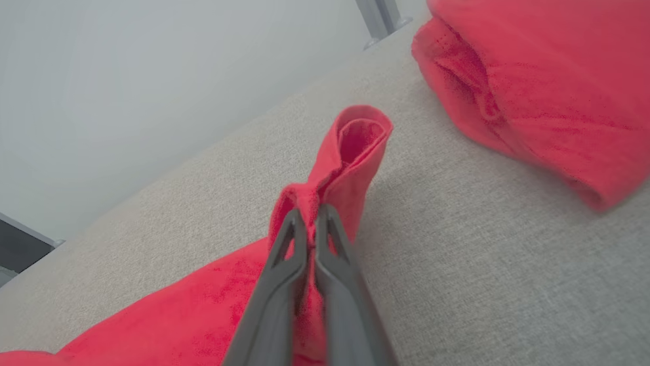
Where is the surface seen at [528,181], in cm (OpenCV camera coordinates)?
(10.4, -0.1, 17.0)

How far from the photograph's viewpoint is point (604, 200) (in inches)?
5.25

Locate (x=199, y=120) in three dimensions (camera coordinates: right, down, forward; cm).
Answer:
(-27.0, -13.4, 68.3)

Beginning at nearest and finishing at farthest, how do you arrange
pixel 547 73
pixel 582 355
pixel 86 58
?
1. pixel 582 355
2. pixel 547 73
3. pixel 86 58

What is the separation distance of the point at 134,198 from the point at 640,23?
0.491 metres

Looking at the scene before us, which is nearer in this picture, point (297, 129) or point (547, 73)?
point (547, 73)

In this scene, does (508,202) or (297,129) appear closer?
(508,202)

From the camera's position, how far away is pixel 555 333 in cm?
12.7

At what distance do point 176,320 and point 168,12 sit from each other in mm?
546

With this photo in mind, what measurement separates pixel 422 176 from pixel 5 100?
0.787m

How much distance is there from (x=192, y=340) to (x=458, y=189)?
17.4cm

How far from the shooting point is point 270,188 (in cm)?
26.2

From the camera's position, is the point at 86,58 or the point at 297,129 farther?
the point at 86,58

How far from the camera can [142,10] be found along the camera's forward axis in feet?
1.753

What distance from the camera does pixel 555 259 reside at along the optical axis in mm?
143

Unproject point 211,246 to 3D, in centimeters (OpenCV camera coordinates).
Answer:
(-9.0, 5.0, 24.9)

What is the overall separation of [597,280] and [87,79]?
757 mm

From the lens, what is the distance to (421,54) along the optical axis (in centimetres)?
22.1

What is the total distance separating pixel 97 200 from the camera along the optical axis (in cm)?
76.6

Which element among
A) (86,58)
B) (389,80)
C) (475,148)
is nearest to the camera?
(475,148)

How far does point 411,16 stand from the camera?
2.075 feet

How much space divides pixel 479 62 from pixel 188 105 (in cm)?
60.3

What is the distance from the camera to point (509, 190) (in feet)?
0.563
